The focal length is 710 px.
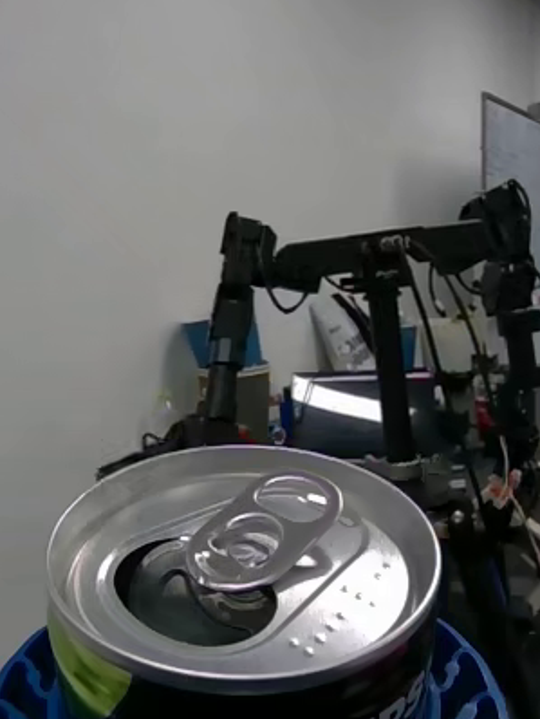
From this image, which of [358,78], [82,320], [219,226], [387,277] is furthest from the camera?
[358,78]

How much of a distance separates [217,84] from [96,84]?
0.483 m

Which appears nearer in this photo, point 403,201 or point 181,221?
point 181,221

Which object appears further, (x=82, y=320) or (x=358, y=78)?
(x=358, y=78)

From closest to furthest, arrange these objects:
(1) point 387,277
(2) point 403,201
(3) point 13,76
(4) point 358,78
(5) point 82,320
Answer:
(1) point 387,277
(3) point 13,76
(5) point 82,320
(4) point 358,78
(2) point 403,201

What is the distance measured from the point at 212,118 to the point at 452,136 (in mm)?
1983

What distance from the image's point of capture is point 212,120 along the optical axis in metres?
2.043

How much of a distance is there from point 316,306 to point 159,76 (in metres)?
1.004

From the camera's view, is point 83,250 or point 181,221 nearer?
point 83,250

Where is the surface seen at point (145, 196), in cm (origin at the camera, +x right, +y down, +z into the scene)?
(-32.0, -41.8, 182.5)

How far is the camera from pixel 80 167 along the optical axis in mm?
1645

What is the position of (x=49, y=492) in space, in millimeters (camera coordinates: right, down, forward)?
(-497, 300, 1573)

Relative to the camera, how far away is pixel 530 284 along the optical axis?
2.635 ft

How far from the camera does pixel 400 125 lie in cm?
310.1

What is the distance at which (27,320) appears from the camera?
152.4cm

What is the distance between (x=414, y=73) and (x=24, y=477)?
259.1cm

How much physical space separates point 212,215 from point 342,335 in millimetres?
755

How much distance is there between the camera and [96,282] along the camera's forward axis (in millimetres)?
1690

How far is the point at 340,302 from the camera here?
8.591ft

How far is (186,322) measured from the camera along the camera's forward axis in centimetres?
195.9

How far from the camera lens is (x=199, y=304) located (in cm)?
200.4

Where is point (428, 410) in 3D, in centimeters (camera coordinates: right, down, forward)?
(43.1, 14.2, 195.2)

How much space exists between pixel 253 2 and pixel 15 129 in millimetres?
1054
